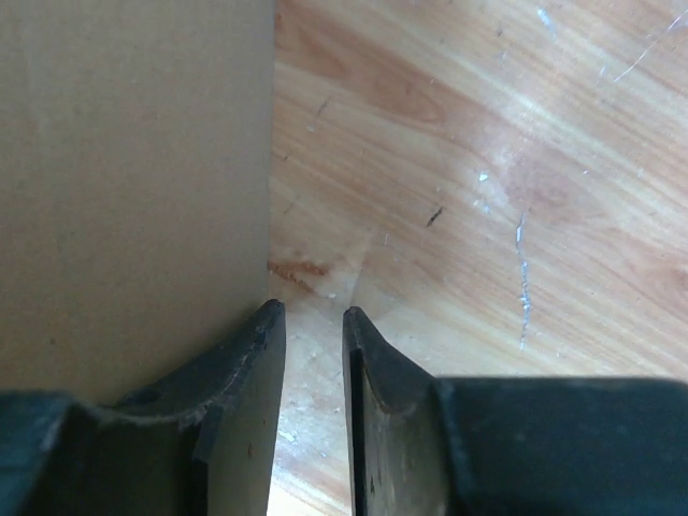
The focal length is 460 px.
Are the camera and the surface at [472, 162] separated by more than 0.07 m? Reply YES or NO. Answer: YES
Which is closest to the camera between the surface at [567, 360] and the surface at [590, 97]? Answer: The surface at [590, 97], I think.
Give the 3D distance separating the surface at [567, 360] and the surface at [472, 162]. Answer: About 0.070 m, straight-line.
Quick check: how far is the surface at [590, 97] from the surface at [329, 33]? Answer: ~0.068 m
